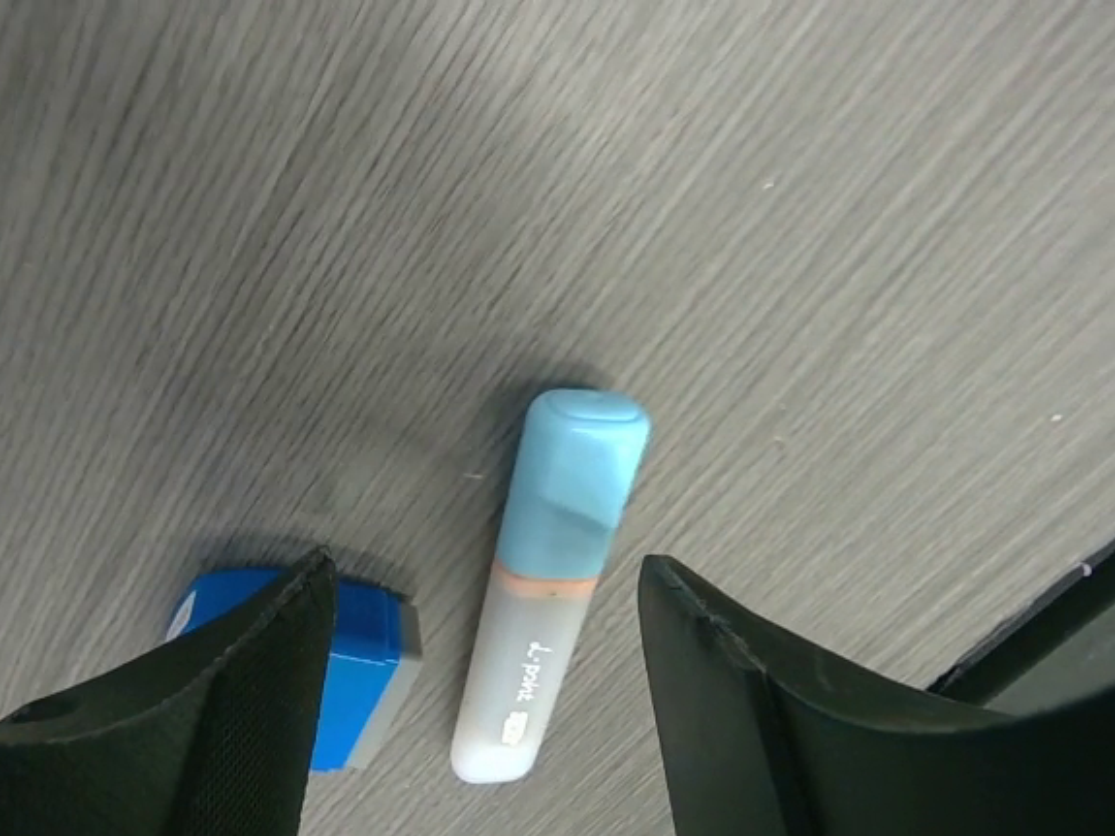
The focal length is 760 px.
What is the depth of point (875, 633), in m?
0.22
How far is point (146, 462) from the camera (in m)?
0.15
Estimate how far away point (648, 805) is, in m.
0.25
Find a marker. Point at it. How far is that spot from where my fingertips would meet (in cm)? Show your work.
Where the fingertips would meet: pixel (494, 563), depth ≈ 14.9 cm
Marker: pixel (584, 437), depth ≈ 14.0 cm
Forward = object depth - fingertip depth = 14.0 - 14.9 = -0.9 cm
Right of the fingertips ≈ 1.7 cm
Down from the fingertips ≈ -2.4 cm
Straight-line distance = √(forward² + right² + down²) = √((-0.9)² + 1.7² + (-2.4)²) = 3.1 cm
